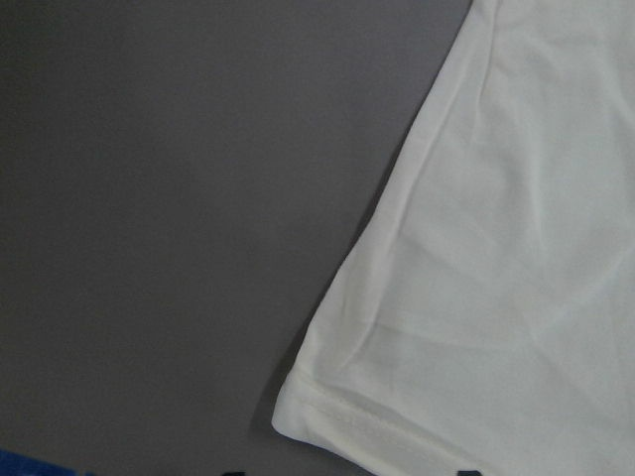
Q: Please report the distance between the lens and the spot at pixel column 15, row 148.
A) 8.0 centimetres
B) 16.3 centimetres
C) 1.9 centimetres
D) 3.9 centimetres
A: B
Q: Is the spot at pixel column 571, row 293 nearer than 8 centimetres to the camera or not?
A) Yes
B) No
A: B
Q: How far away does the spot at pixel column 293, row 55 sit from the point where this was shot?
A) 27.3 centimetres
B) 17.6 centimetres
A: B
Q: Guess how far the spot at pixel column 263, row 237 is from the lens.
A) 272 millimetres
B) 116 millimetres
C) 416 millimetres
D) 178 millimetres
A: D
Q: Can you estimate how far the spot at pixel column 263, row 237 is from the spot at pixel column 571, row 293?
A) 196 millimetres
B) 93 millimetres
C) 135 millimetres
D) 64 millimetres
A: C
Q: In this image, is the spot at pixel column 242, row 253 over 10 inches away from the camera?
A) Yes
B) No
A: B
